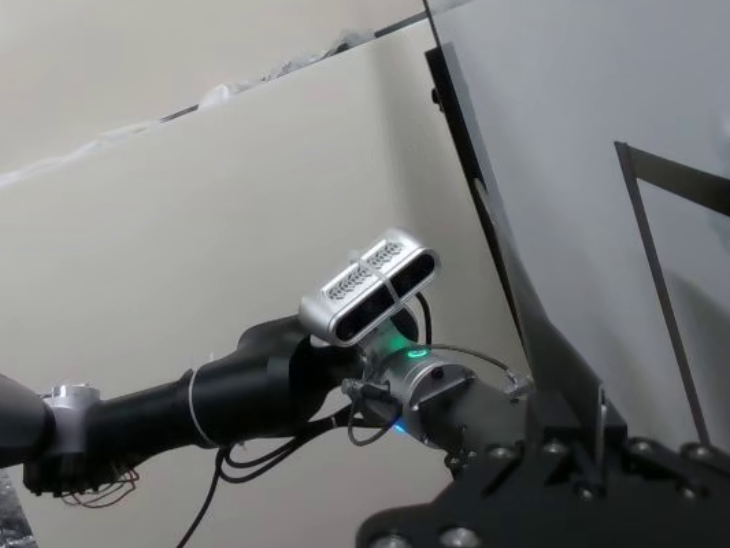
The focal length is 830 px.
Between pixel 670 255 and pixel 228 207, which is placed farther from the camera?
pixel 228 207

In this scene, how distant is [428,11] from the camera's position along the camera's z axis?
0.831 meters

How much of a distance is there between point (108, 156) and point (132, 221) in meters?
0.087

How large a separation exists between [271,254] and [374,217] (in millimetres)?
141

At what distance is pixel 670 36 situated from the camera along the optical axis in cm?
29.8

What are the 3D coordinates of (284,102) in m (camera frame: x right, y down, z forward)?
(-0.102, -0.217, 1.047)

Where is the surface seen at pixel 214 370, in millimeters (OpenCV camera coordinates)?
(-112, 72, 614)

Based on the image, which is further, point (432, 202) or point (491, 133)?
point (432, 202)

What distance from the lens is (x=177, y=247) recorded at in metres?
1.072

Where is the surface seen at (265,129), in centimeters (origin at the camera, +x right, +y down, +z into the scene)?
(-12.7, -18.3, 105.2)

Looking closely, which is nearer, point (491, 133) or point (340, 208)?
point (491, 133)

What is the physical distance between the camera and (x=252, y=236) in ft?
3.497

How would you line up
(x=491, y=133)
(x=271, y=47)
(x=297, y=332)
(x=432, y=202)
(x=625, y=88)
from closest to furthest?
(x=625, y=88), (x=297, y=332), (x=491, y=133), (x=432, y=202), (x=271, y=47)

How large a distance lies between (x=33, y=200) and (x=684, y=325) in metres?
0.896

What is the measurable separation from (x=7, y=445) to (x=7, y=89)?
30.39 inches

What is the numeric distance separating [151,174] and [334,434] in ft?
1.340

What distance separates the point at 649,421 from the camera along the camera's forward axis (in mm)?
551

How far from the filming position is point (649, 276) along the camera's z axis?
17.02 inches

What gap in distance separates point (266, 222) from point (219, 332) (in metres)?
0.156

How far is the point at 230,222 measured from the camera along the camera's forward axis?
3.496 feet

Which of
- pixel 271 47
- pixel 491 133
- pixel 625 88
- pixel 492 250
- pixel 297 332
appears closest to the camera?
pixel 625 88

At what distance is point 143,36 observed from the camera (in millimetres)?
1190

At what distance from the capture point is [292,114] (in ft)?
3.440
